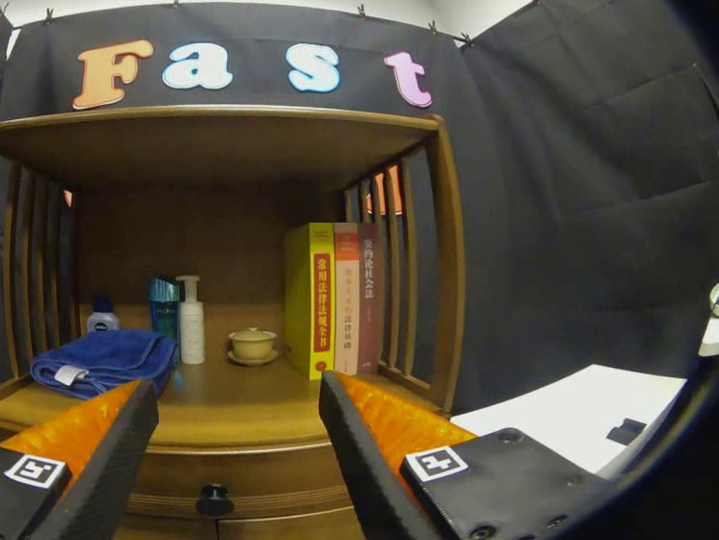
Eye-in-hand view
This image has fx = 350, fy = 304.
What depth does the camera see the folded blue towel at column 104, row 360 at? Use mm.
About 370 mm
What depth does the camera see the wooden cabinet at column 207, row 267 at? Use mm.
About 634 mm
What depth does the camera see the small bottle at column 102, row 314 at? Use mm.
About 517 mm
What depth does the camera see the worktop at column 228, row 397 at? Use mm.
About 444 mm
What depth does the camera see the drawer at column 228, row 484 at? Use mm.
About 302 mm
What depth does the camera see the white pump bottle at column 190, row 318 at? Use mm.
About 578 mm
